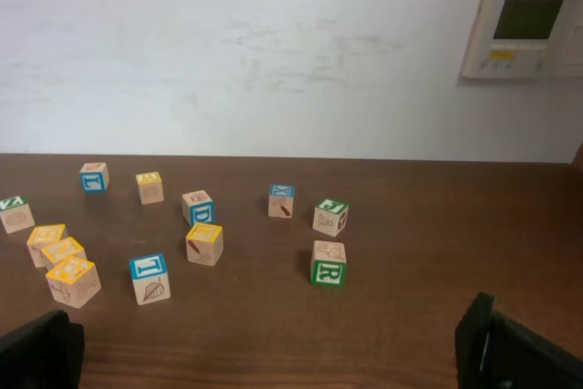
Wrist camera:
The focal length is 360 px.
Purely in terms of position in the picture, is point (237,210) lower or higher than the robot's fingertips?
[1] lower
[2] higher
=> 2
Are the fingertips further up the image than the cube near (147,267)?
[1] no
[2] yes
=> 1
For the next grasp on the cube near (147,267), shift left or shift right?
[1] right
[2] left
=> 2
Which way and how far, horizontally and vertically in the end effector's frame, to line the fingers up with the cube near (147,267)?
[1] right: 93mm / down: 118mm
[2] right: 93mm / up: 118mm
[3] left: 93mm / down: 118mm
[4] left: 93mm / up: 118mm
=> 3
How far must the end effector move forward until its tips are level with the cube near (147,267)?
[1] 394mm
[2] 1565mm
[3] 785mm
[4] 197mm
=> 4
